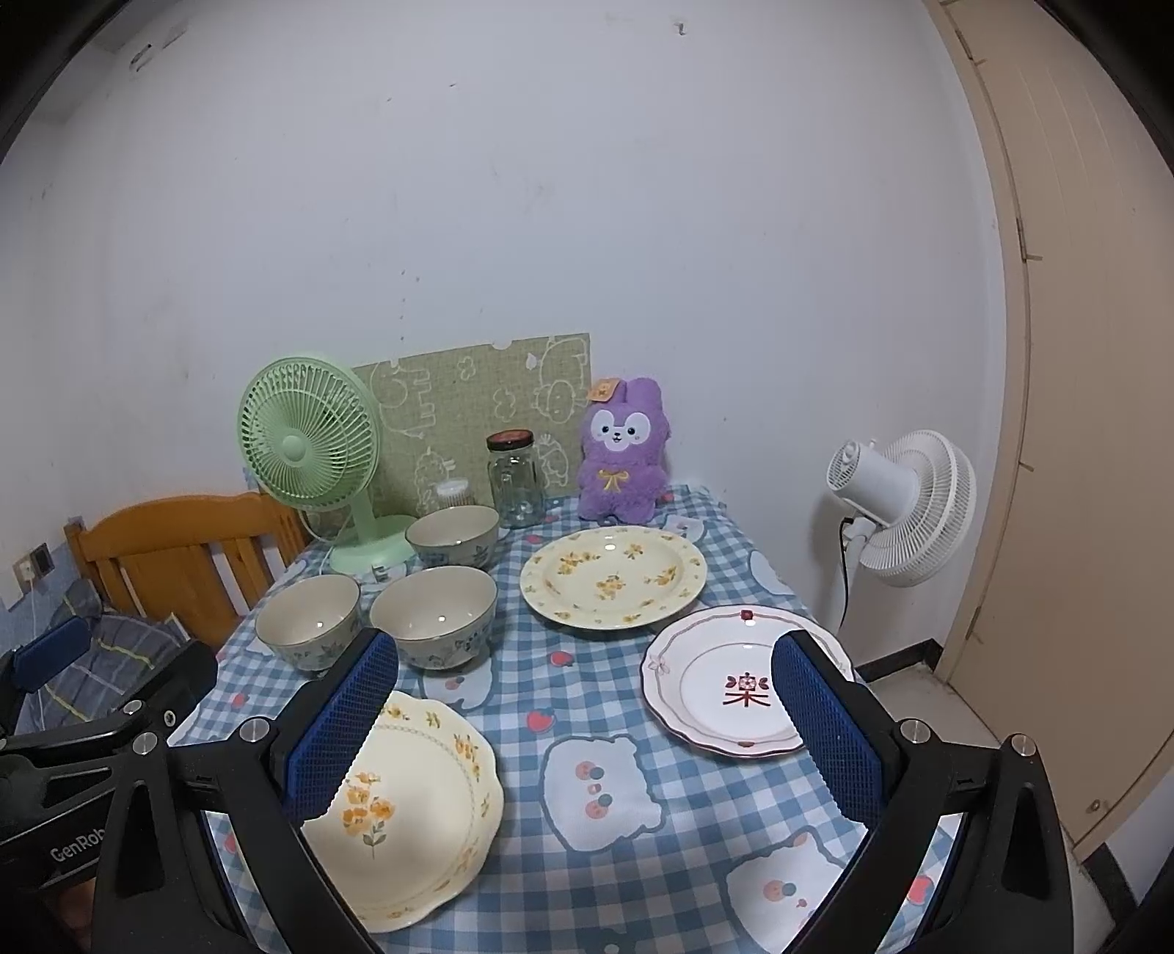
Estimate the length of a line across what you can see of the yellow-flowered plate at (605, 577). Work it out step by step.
Actual size: about 20.1 cm
Edge pixels: (520, 584), (706, 572)
Apparent size = sqrt((706 - 520)^2 + (584 - 572)^2) = 186 px
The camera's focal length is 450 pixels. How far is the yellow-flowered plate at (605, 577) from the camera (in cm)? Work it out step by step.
Depth = focal length * actual size / apparent size = 450 * 20.1 / 186 = 48.6 cm
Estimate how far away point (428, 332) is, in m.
0.655
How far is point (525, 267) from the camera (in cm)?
63.3
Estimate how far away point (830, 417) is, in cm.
77.2
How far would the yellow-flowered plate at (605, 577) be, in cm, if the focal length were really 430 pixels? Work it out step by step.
Depth = focal length * actual size / apparent size = 430 * 20.1 / 186 = 46.5 cm
